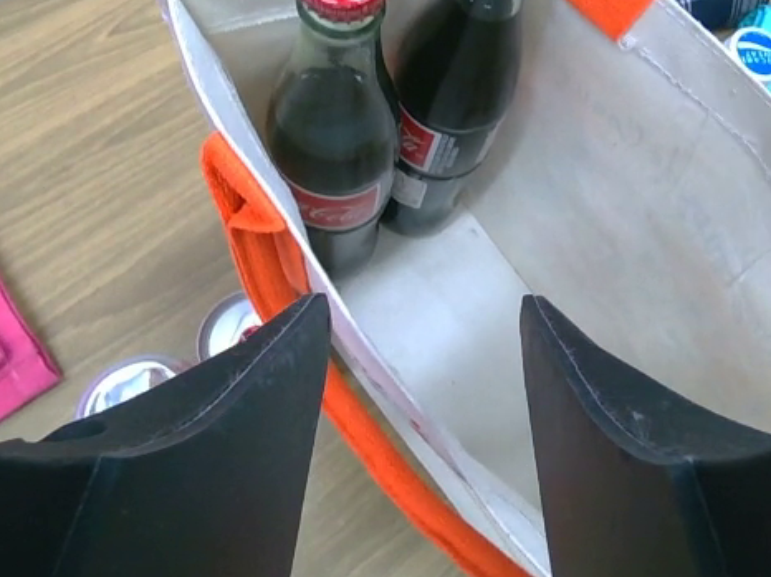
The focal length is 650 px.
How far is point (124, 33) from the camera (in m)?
0.475
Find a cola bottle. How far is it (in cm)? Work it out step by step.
Position in the image: (459, 58)
Endpoints: (404, 41), (518, 69)
Size in pixels = sqrt((518 - 404)^2 + (69 - 41)^2) = 117 px
True size: about 5.2 cm
Distance = focal length * true size / size in pixels = 650 * 5.2 / 117 = 28.9 cm
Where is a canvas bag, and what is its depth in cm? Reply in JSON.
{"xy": [647, 194], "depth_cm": 32.5}
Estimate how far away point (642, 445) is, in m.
0.066
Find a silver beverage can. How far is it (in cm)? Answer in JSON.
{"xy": [232, 319], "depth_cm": 30.1}
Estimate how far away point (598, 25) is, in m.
0.266
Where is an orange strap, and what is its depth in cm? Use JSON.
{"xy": [268, 257], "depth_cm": 23.2}
